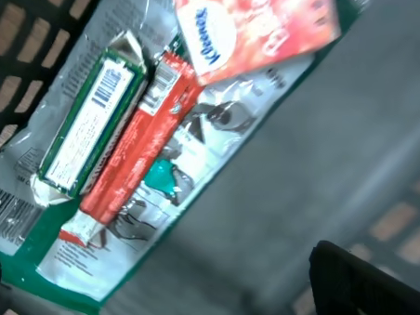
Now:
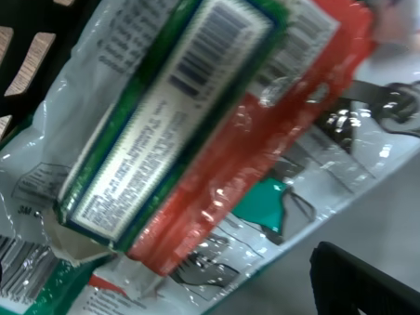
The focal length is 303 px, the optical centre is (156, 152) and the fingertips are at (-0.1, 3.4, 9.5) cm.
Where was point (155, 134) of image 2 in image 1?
[86, 126]
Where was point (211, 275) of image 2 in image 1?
[138, 231]
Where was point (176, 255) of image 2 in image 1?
[110, 208]
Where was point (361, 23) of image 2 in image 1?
[193, 77]
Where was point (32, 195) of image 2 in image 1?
[25, 170]
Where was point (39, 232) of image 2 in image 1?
[28, 194]
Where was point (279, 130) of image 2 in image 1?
[159, 128]
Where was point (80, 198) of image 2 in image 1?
[50, 163]
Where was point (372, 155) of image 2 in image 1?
[217, 144]
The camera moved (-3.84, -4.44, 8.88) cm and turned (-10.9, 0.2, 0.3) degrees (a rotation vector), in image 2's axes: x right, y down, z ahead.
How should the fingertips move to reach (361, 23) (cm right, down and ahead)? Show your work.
Same point in image 1: (193, 77)
Lens distortion: small
With the camera's turn undone = (193, 77) rotated by (10.9, -0.2, -0.3) degrees = (194, 12)
Disparity in x = 194 - 361 = -167 px
Pixels from centre = 194 - 156 = 38 px
Depth = (focal length * move right - pixels from centre * move ahead) / disparity = (303 * (-3.84) - 38 * 8.88) / (-167) = (-1163.52 - 337.44) / (-167) = -1500.96 / (-167) = 9.0 cm
Right of the camera = (x - centre x) * depth / focal length = (361 - 156) * 9.0 / 303 = 6.1 cm
Down from the camera = (y - centre y) * depth / focal length = (23 - 152) * 9.0 / 303 = -3.8 cm
From the fingertips = (right, down, depth) - fingertips = (6.1, -3.8, 9.0) - (-0.1, 3.4, 9.5) = (6.2, -7.2, -0.5) cm
Is that point where the fingertips would close? no
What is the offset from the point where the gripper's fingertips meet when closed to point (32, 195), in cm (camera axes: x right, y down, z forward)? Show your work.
Same point in image 1: (25, 170)
Lens distortion: small
With the camera's turn undone = (25, 170) rotated by (10.9, -0.2, -0.3) degrees = (23, 113)
Disparity in y = 113 - 195 = -82 px
Pixels from centre = 113 - 152 = -39 px
Depth = (focal length * move down - pixels from centre * move ahead) / disparity = (303 * (-4.44) - (-39) * 8.88) / (-82) = (-1345.32 - (-346.32)) / (-82) = -999 / (-82) = 12.2 cm
Right of the camera = (x - centre x) * depth / focal length = (32 - 156) * 12.2 / 303 = -5.0 cm
Down from the camera = (y - centre y) * depth / focal length = (195 - 152) * 12.2 / 303 = 1.7 cm
From the fingertips = (right, down, depth) - fingertips = (-5.0, 1.7, 12.2) - (-0.1, 3.4, 9.5) = (-4.9, -1.7, 2.7) cm
Is that point where the fingertips would close? no
